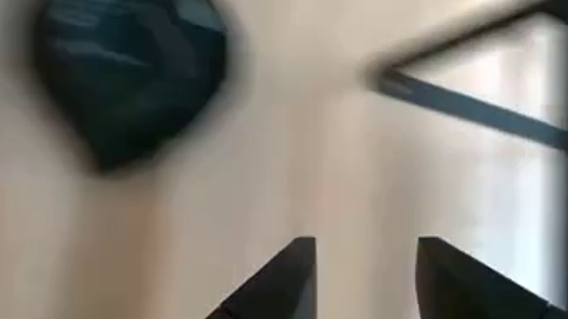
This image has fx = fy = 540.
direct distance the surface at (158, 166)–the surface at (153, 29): 2.4 inches
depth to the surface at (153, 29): 8.9 inches
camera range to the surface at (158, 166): 9.7 inches
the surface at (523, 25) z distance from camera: 8.8 inches
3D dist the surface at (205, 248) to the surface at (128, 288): 1.5 inches
